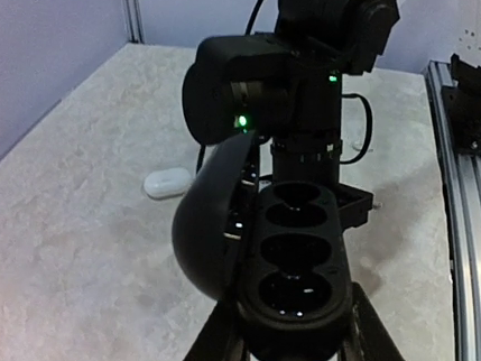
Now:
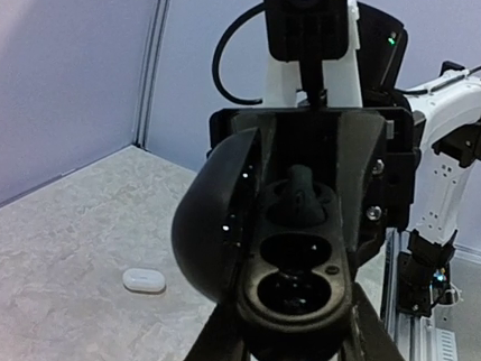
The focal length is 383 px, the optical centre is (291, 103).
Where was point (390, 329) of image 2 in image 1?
[453, 174]
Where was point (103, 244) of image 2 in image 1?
[117, 157]
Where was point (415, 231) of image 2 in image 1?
[455, 56]
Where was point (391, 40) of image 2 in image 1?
moved
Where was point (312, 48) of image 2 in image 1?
moved
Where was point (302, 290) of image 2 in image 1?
on the gripper
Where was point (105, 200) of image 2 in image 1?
[111, 108]
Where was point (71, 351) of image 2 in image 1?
[106, 291]
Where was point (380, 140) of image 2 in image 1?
moved
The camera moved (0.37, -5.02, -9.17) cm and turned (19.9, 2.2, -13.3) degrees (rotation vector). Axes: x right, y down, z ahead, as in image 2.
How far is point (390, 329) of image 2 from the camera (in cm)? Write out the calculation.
In image 1: (453, 174)
Lens distortion: too large to triangulate
Depth by eye ≈ 55.7 cm
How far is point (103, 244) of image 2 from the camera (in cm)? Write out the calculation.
In image 1: (117, 157)
Lens distortion: too large to triangulate
Depth by eye ≈ 58.0 cm
